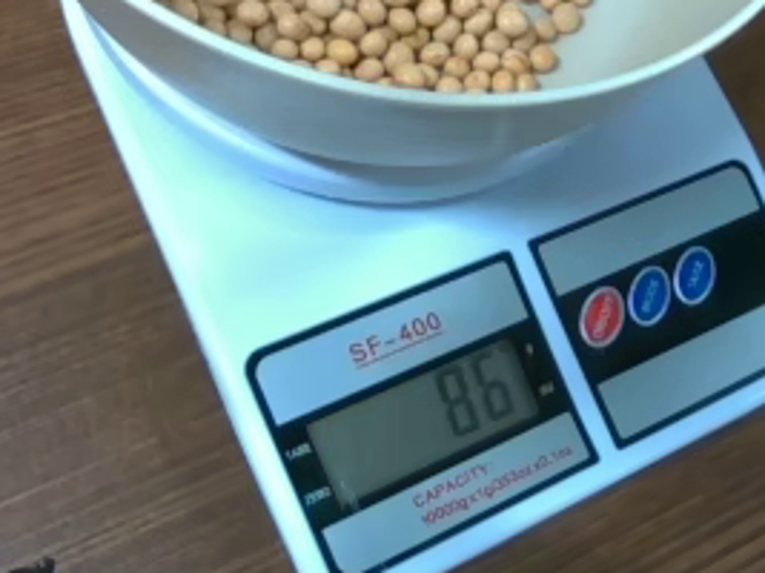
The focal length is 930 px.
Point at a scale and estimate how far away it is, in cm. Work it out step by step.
Location: (491, 328)
Edge pixels: (186, 312), (713, 81)
Size in pixels = √((713 - 186)² + (312 - 81)²) = 575 px
True size ≈ 14.9 cm
Distance from the camera = focal length × true size / size in pixels = 930 × 14.9 / 575 = 24.1 cm
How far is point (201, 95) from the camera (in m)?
0.162
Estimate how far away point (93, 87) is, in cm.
21.7
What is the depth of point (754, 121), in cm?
28.3
